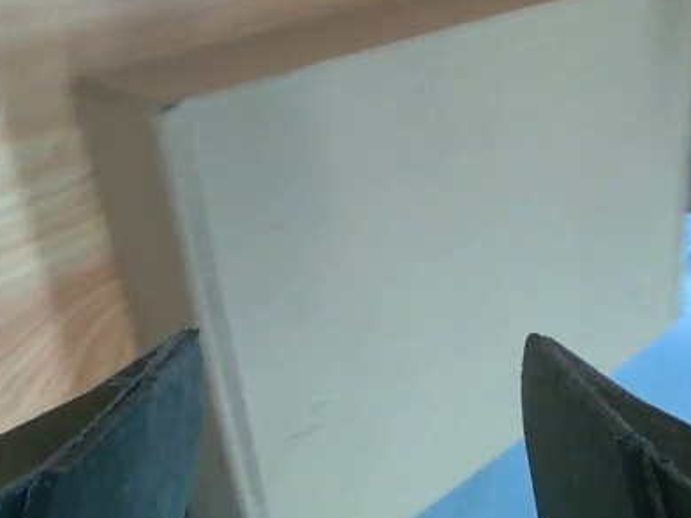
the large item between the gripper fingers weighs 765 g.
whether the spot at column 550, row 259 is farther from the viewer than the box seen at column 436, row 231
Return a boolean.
true

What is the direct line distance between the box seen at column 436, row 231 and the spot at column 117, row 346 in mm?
119

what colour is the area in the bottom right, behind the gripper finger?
bright blue

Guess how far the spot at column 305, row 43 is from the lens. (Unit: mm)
242

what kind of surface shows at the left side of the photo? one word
wood

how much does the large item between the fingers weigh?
it weighs 765 g.

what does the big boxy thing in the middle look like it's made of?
cardboard, by the look of it

